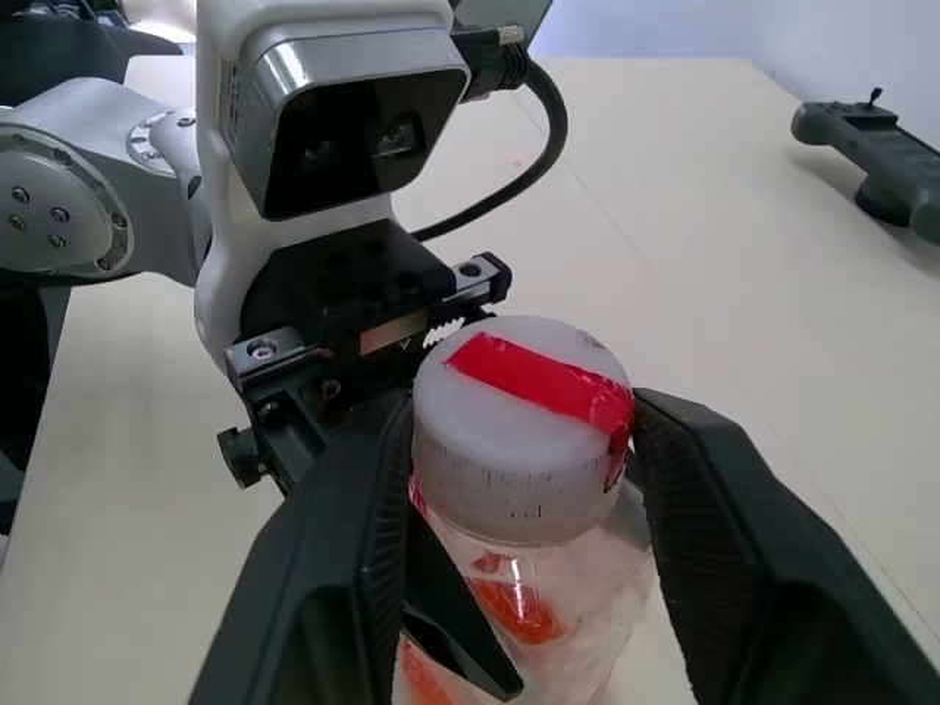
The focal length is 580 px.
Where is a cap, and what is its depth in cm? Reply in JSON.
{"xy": [517, 397], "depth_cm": 9.7}
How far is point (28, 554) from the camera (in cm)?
24.7
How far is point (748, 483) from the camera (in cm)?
6.7
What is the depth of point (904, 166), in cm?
48.8
